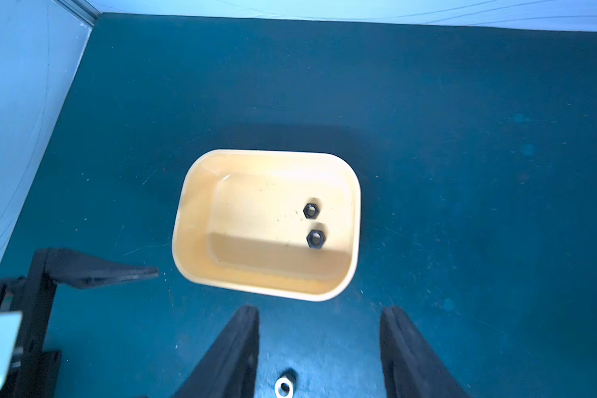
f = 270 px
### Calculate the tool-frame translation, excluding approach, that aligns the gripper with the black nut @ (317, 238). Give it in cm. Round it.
right 1 cm, then down 17 cm

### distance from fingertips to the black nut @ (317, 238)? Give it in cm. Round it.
30 cm

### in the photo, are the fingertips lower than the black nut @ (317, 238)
yes

